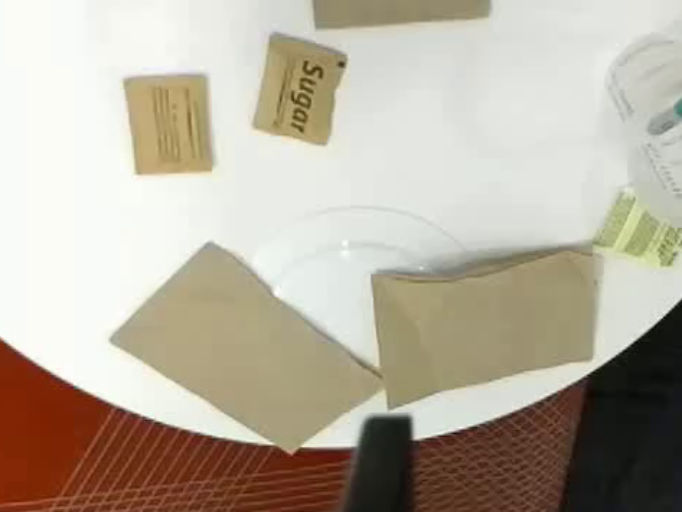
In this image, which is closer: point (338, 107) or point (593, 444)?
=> Closer: point (338, 107)
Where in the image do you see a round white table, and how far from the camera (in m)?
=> (26, 29), 0.655 m
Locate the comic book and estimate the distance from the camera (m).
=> No comic book in view, so I can't say.
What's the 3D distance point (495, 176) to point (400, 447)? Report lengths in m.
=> Approximately 0.584 m.
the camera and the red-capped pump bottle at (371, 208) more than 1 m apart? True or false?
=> I can't spot any red-capped pump bottle.
